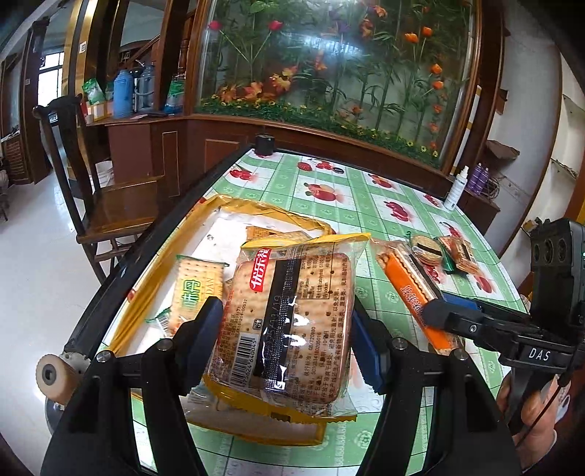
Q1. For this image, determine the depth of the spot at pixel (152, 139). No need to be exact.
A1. ~1.15 m

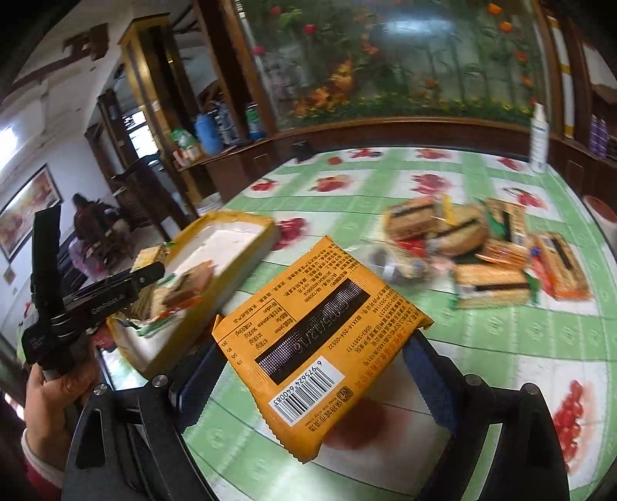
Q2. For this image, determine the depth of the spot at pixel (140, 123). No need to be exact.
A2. ~3.37 m

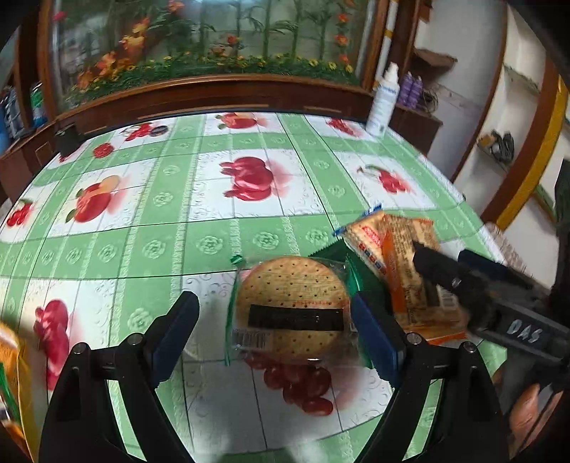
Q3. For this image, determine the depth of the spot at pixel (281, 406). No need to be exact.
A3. ~0.11 m

